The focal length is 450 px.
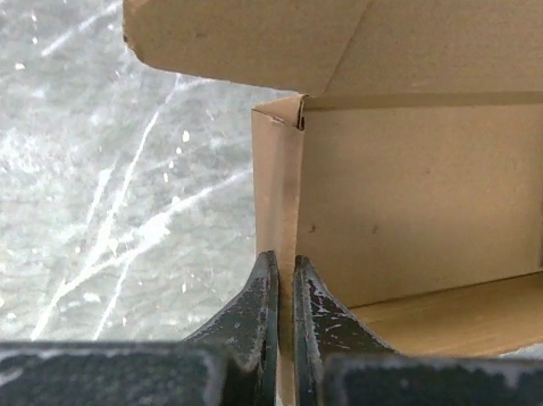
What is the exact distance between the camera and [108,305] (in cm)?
26.2

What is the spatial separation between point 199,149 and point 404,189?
0.506 ft

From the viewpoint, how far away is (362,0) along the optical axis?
0.293ft

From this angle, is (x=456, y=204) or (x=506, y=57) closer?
(x=506, y=57)

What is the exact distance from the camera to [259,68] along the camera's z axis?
99 mm

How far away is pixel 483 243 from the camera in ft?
0.67

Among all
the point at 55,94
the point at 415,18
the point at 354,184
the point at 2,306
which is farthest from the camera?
the point at 55,94

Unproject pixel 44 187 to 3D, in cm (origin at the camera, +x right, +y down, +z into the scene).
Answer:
(-13.4, -0.9, 27.0)

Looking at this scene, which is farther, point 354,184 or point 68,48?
point 68,48

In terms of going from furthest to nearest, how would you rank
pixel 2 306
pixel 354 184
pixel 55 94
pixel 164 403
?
pixel 55 94 → pixel 2 306 → pixel 354 184 → pixel 164 403

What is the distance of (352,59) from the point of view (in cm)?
10.0

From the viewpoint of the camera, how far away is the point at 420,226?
7.49 inches

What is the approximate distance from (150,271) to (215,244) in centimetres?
4.2

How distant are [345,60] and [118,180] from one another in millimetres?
212

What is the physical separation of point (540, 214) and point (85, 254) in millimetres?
249

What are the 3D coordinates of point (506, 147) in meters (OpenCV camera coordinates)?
(0.105, -0.025, 0.195)

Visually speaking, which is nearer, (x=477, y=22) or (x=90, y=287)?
(x=477, y=22)

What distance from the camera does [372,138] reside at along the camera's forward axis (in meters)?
0.17

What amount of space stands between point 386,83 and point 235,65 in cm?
3.7

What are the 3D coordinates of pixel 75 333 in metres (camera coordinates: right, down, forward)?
(-0.111, 0.075, 0.255)

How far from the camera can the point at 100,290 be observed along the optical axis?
26.3 cm

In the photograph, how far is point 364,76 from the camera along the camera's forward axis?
0.341ft

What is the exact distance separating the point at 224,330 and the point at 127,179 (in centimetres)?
21.4
